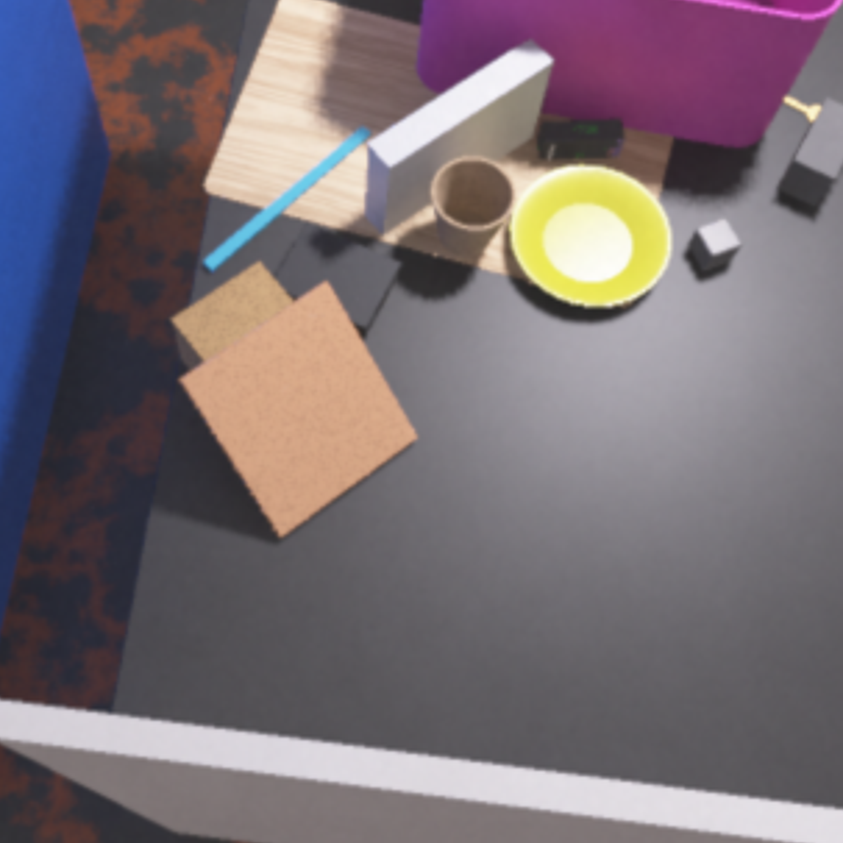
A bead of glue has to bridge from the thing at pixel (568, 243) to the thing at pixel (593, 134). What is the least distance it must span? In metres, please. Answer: 0.02 m.
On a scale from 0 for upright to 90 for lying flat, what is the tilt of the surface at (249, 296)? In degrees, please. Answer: 90°.
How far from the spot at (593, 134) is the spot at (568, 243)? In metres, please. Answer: 0.11 m.
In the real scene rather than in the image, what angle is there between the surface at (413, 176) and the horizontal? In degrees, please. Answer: 90°.
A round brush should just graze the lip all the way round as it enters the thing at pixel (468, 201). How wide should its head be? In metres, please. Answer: 0.07 m.
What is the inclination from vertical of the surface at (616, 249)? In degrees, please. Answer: 88°.
